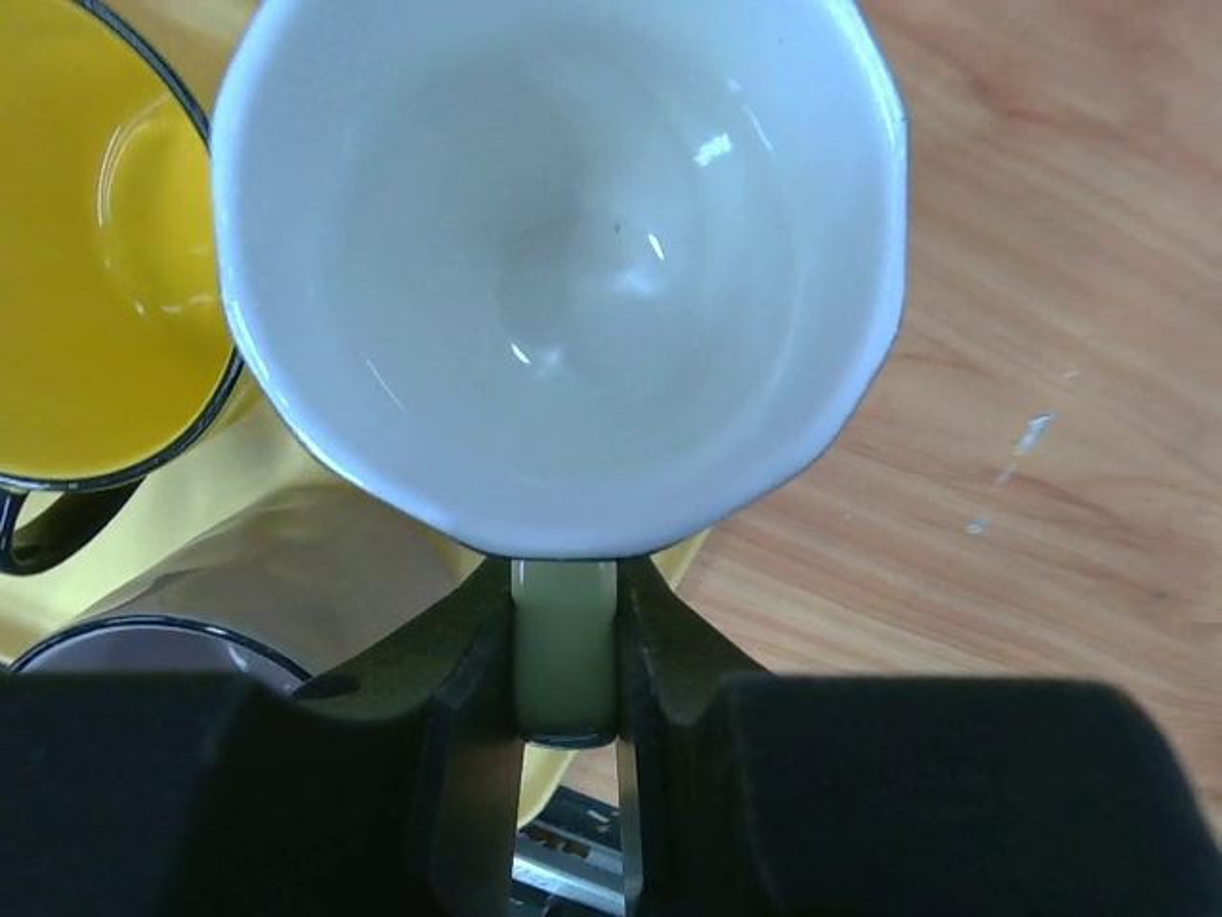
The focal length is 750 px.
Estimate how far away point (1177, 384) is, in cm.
20.9
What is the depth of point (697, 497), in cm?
9.4
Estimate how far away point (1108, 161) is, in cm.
19.2
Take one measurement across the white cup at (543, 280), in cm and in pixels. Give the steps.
Physical size ≈ 8.3 cm
Opposite edges: (222, 280), (904, 280)
Apparent size = 904 - 222 = 682 px
